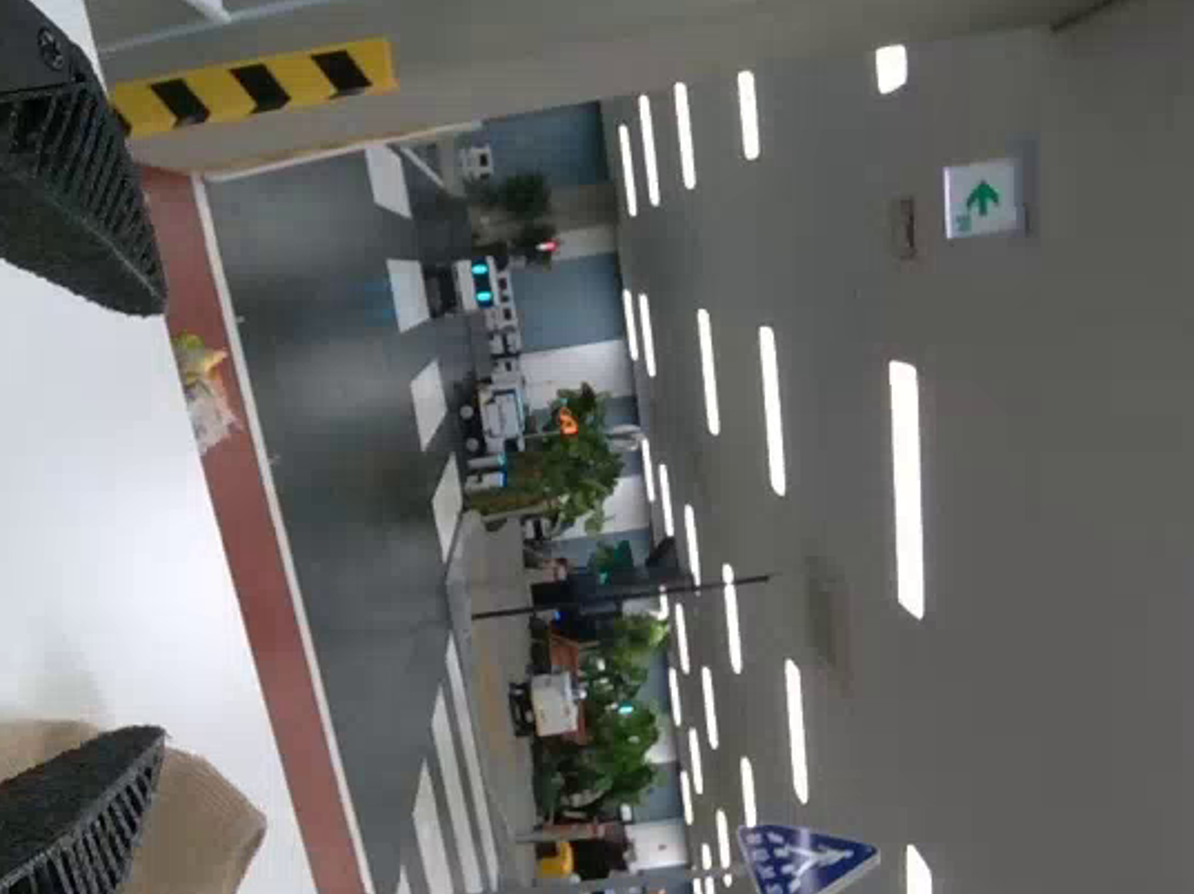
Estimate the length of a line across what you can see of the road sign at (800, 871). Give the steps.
Real span ≈ 43.1 cm
Endpoints: (752, 871), (870, 871)
Span in pixels = 870 - 752 = 118 px
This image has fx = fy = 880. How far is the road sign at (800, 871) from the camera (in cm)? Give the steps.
Depth = focal length * real span / span in pixels = 880 * 43.1 / 118 = 321.4 cm
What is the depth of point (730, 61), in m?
2.393
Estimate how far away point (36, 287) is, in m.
0.418
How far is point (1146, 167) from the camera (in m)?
2.301
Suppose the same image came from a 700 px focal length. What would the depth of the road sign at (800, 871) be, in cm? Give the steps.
Depth = focal length * real span / span in pixels = 700 * 43.1 / 118 = 255.7 cm
